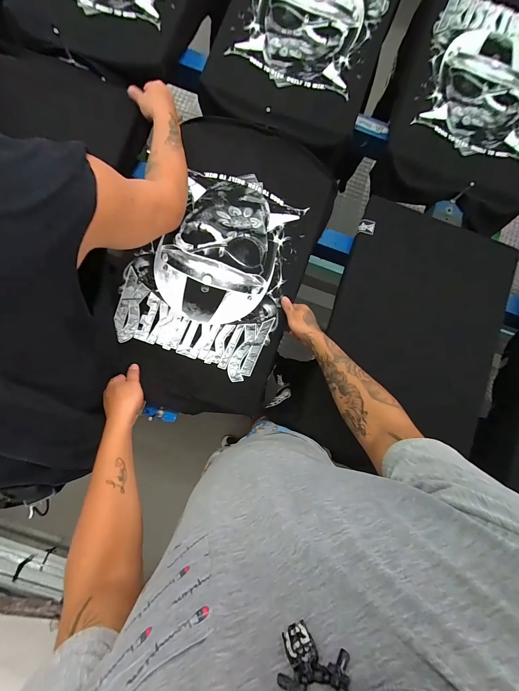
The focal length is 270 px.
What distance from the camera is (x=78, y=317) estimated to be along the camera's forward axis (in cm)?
40.7

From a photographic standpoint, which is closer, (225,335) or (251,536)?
(251,536)

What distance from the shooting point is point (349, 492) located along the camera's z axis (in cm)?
28.6

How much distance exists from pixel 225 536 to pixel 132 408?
303 millimetres

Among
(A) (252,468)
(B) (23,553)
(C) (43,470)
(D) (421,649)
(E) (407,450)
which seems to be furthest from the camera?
(B) (23,553)

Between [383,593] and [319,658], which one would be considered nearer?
[319,658]

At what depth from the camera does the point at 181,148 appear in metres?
0.622

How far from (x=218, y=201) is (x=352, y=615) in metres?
0.729

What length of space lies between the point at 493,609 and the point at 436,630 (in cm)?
3.8

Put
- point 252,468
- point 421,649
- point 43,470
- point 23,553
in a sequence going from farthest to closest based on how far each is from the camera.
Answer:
1. point 23,553
2. point 43,470
3. point 252,468
4. point 421,649

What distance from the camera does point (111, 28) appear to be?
688 millimetres

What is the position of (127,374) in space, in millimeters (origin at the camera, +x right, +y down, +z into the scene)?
(-268, 60, 554)

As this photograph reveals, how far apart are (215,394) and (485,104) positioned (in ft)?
3.325

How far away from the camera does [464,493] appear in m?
0.228

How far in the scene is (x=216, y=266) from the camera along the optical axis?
64.6 centimetres

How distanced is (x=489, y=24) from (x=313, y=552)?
51.60 inches

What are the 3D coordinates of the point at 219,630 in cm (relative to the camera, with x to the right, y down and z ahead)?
(-2.8, 20.0, 19.1)

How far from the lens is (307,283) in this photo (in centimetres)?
140.8

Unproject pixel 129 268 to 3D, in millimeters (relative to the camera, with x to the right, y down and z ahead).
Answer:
(-299, -179, 630)

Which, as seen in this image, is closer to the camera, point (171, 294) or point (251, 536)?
point (251, 536)

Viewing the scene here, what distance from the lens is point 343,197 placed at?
4.256 ft

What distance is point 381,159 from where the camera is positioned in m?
0.759

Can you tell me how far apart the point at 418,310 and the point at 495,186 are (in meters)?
0.560
